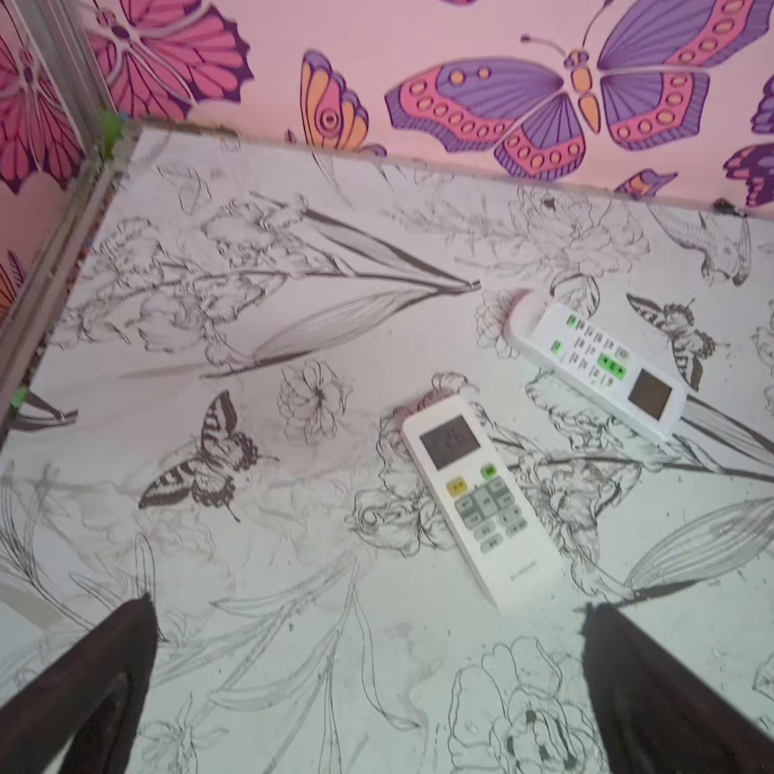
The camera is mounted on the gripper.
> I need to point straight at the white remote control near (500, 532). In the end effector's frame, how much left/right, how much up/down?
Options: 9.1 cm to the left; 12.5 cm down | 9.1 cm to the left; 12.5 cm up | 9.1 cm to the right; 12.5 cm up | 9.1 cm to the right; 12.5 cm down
9.1 cm to the right; 12.5 cm down
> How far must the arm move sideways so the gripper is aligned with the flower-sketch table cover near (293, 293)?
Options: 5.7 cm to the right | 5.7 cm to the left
5.7 cm to the left
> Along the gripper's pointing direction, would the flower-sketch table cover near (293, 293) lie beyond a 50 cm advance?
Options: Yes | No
No
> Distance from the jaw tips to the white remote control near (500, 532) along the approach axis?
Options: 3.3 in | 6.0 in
6.0 in
